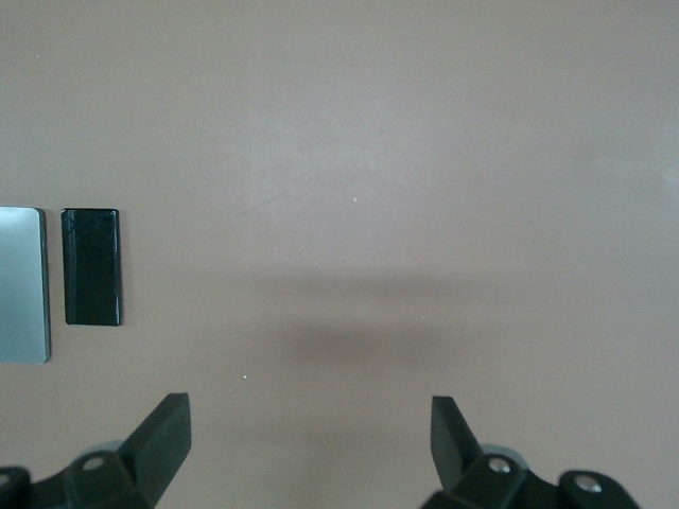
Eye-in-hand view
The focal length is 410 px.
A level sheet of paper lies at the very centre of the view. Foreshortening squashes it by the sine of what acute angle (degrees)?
about 84°
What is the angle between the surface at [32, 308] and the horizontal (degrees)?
about 1°
